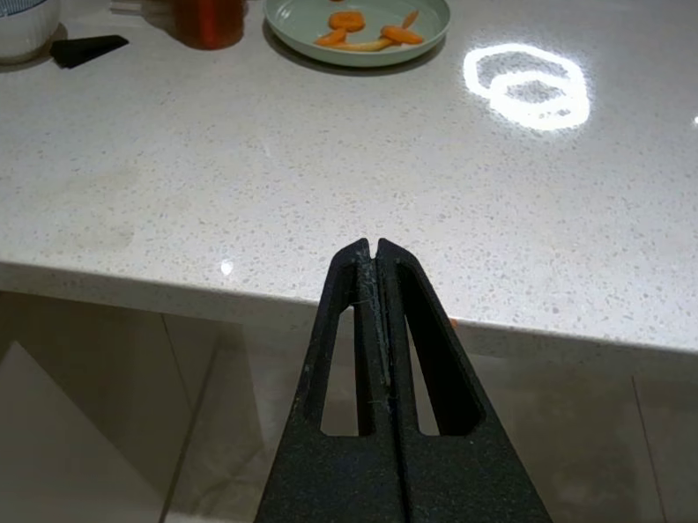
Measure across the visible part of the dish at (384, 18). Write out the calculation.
Real span ≈ 19.8 cm
Opposite edges: (265, 14), (449, 21)
Apparent span = √((449 − 265)² + (21 − 14)²) = 184 px
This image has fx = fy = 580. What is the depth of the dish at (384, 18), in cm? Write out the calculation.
Depth = focal length × real span ÷ apparent span = 580 × 19.8 ÷ 184 = 62.4 cm
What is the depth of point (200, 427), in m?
1.248
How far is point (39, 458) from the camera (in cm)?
57.6
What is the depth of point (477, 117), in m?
0.536
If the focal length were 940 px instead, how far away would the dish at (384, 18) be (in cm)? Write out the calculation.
Depth = focal length × real span ÷ apparent span = 940 × 19.8 ÷ 184 = 101.2 cm
